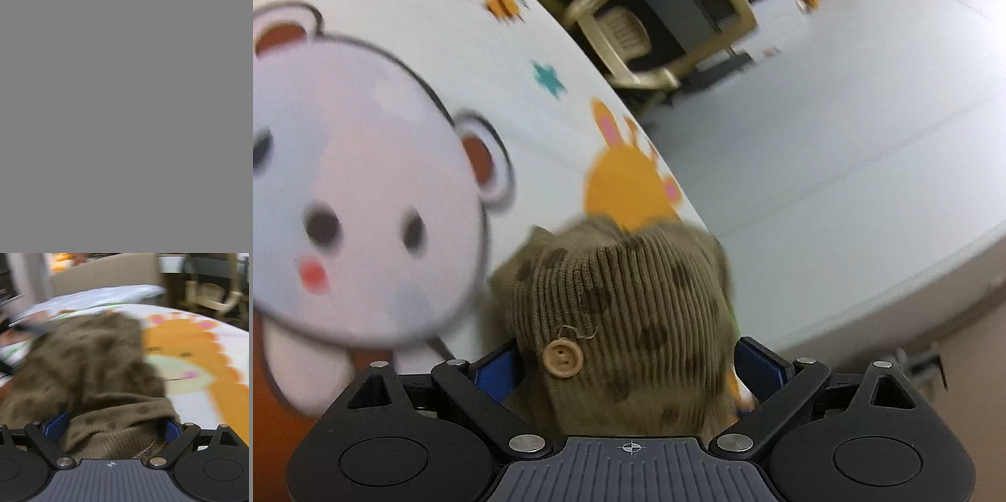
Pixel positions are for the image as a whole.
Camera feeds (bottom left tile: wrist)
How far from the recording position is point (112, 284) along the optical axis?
53.40 inches

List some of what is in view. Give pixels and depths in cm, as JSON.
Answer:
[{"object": "cartoon-print sheet", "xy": [204, 365], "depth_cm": 22.6}]

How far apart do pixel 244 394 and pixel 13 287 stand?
10.233ft

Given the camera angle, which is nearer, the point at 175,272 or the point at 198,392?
the point at 198,392

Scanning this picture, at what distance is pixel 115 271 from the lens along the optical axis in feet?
4.142

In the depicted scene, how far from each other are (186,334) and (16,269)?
10.024 ft

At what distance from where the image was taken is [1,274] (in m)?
1.643

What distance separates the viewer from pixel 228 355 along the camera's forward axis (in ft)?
0.779

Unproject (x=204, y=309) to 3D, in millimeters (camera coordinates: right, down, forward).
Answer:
(598, -498, 1002)

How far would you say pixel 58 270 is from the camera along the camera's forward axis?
165.8cm

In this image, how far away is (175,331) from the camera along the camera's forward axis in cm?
32.9

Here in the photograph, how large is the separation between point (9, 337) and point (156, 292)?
102.8 cm

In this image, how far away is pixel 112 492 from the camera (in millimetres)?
42

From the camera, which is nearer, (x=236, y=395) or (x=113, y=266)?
(x=236, y=395)

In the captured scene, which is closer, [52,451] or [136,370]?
[52,451]

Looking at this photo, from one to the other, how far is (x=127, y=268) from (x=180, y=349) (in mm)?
1313

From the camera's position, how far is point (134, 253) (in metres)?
1.086

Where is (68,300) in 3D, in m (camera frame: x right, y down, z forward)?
(-0.437, -0.622, 1.122)
